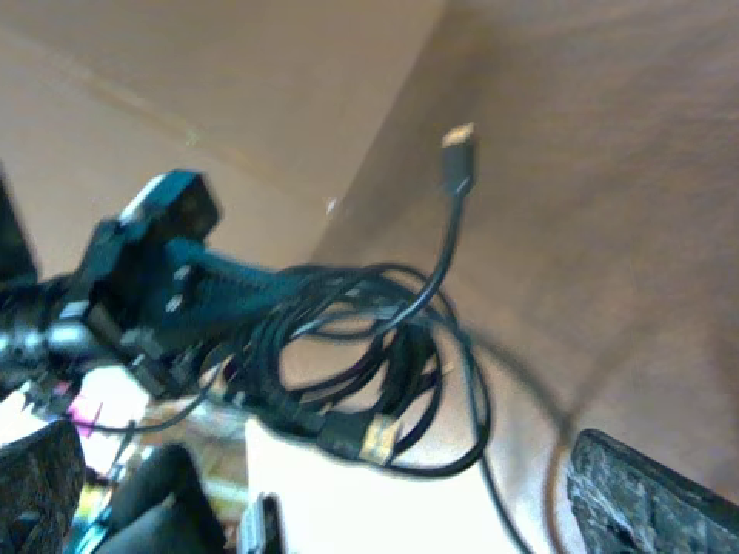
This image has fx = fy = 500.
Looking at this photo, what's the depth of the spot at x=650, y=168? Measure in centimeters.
The camera is 32.0 cm from the spot at x=650, y=168.

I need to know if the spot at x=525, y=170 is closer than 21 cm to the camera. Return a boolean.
false

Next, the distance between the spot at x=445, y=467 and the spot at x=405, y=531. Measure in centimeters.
6.9 cm

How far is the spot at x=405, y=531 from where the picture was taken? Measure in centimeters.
I'd say 37.2 cm.

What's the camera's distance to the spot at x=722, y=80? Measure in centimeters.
I'd estimate 30.1 cm.

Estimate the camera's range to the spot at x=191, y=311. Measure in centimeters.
The spot at x=191, y=311 sits about 24.3 cm away.

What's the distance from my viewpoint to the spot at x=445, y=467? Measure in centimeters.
Estimated at 34.5 cm.

